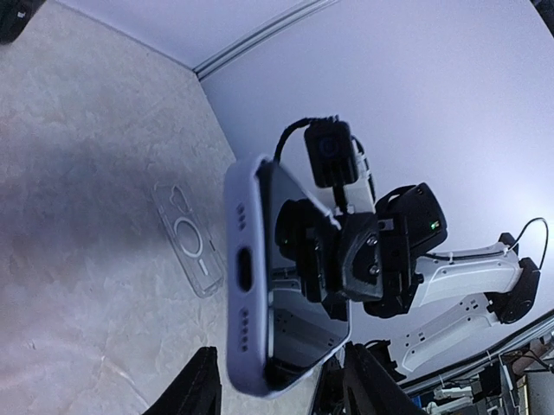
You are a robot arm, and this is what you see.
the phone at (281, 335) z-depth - 8 centimetres
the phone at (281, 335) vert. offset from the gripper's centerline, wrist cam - up: 2 centimetres
